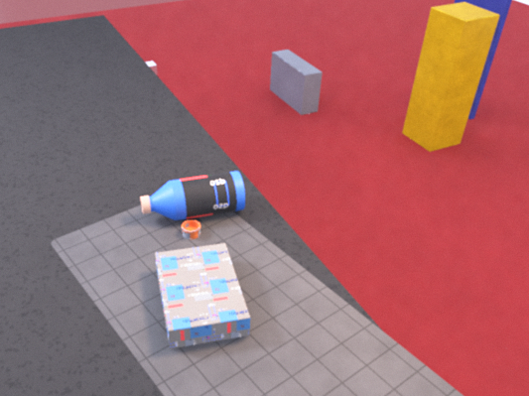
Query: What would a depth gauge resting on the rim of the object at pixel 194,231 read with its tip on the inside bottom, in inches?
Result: 0.5 inches
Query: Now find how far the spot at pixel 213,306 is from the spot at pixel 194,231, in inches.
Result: 7.6 inches
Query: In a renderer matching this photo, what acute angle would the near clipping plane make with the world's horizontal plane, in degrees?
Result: 55°
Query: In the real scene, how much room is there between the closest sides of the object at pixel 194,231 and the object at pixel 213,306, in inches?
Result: 2.5 inches
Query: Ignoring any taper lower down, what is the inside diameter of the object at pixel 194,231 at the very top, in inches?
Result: 1.1 inches
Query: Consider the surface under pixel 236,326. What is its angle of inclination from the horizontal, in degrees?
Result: 90°
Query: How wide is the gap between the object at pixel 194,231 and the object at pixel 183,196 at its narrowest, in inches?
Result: 0.3 inches
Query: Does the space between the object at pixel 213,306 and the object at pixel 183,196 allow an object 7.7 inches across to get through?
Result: no
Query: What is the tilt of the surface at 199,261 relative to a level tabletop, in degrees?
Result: 0°
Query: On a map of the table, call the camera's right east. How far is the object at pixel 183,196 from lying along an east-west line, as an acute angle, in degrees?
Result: 18°
